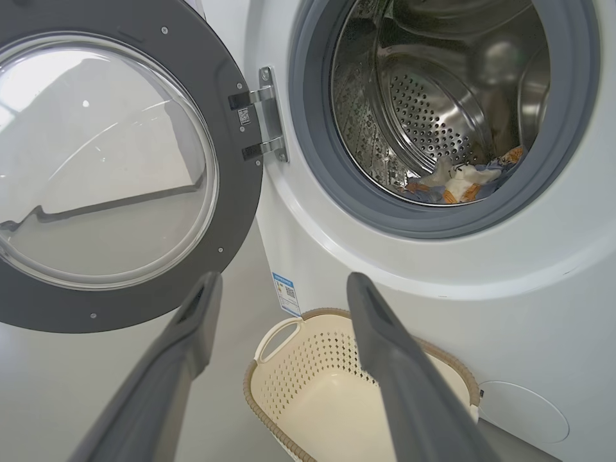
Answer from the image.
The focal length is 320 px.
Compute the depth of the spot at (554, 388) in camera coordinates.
Estimated at 36.7 centimetres.
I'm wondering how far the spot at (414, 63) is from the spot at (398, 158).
About 17.7 centimetres apart.
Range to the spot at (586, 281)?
Depth: 29.5 centimetres.
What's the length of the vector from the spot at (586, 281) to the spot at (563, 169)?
It comes to 10.1 centimetres.
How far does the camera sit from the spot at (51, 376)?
Roughly 60.5 centimetres from the viewpoint.
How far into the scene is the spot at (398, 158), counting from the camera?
Around 66.9 centimetres.
